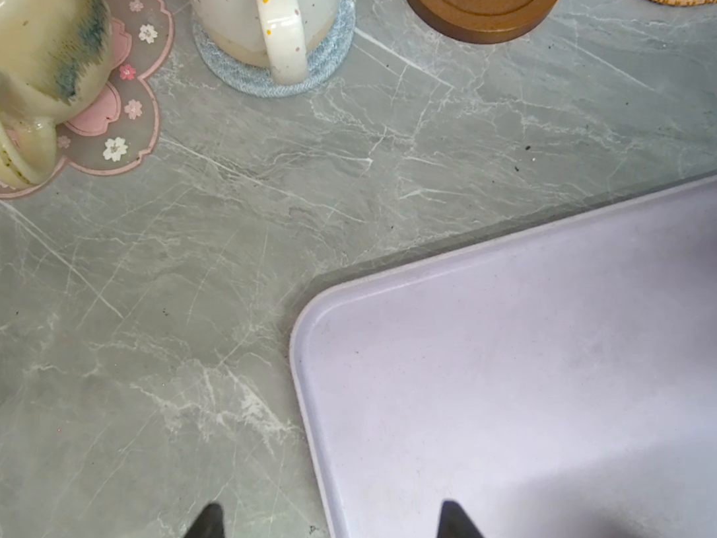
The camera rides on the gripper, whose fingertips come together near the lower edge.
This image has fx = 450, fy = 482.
Prompt: Robot self-check: advance 10 cm in gripper direction; still short of the pink flower coaster at (124,112)? Answer yes or no.
Response: Yes.

Prompt: How big is the sideways gap from the hand to the pink flower coaster at (124,112), and which way?
Response: Left 12.4 cm.

